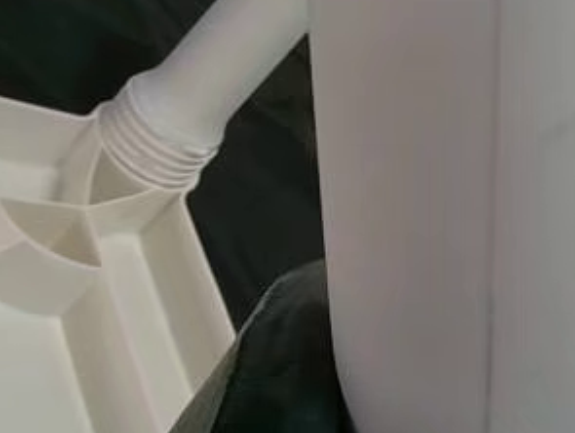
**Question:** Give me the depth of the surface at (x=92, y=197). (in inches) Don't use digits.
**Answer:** thirteen inches

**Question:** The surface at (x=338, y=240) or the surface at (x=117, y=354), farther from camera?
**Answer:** the surface at (x=117, y=354)

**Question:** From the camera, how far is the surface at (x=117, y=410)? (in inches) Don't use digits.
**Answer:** eleven inches

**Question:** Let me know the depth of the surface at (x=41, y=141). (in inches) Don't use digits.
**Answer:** fourteen inches

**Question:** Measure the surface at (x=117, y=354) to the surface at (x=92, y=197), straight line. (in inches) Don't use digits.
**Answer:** three inches

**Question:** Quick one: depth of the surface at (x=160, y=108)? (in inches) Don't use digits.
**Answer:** thirteen inches

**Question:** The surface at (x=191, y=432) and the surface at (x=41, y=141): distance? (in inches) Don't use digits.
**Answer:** twelve inches

